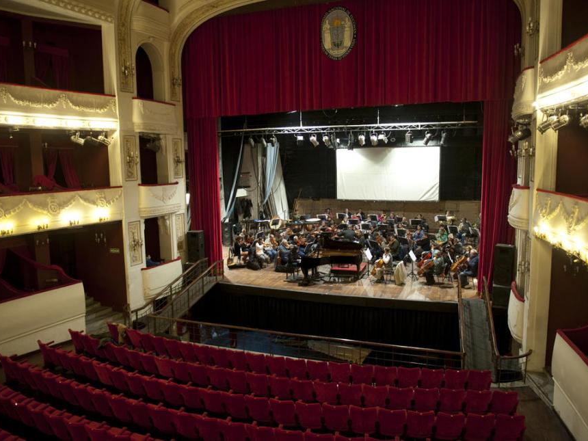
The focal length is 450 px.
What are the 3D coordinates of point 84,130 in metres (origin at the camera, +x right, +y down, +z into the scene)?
(-5.92, -2.53, 12.73)

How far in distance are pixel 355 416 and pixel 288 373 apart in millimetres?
2067

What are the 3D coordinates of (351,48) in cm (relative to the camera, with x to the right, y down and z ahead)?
(170, -505, 1313)

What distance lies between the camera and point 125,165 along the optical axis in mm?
13156

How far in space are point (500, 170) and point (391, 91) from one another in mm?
3765

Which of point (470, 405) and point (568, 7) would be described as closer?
point (470, 405)

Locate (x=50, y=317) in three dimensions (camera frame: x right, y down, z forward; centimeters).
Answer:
(-612, 244, 1132)

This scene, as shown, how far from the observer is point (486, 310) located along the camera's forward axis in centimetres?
1121

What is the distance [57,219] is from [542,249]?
37.3 feet

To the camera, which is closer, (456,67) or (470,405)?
(470,405)

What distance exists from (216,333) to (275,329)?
1816 millimetres

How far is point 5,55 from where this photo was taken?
11.9 metres

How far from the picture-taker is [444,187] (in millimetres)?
19587

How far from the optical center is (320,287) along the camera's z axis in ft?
43.7

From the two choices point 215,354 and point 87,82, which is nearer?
point 215,354

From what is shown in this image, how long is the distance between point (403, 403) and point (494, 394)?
135cm

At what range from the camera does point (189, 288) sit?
13.7m

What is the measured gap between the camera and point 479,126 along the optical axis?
1524cm

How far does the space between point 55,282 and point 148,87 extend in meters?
6.97

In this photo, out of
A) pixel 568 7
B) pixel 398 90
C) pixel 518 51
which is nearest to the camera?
pixel 568 7

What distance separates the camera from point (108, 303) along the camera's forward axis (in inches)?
535

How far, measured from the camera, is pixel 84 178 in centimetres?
1351

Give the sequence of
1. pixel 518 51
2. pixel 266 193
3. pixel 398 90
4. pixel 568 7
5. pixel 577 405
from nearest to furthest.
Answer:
pixel 577 405 < pixel 568 7 < pixel 518 51 < pixel 398 90 < pixel 266 193
